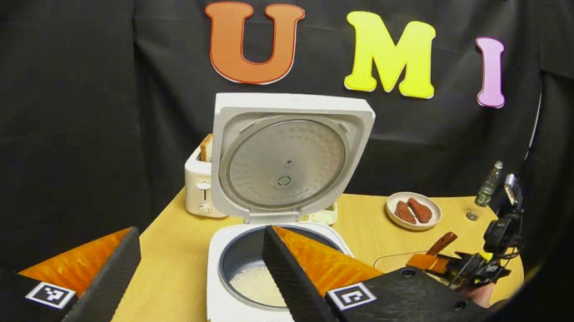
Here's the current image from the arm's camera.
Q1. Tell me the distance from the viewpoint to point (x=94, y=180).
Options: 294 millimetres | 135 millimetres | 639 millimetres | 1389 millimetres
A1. 639 millimetres

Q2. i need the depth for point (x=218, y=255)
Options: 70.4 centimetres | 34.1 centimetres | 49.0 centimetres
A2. 34.1 centimetres

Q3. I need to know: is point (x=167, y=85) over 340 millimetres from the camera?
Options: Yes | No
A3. Yes

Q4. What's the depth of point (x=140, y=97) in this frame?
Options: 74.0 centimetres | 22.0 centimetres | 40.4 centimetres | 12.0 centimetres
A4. 74.0 centimetres

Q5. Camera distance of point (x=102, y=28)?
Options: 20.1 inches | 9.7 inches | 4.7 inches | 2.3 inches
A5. 20.1 inches

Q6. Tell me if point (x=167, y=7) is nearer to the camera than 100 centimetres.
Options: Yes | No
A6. Yes

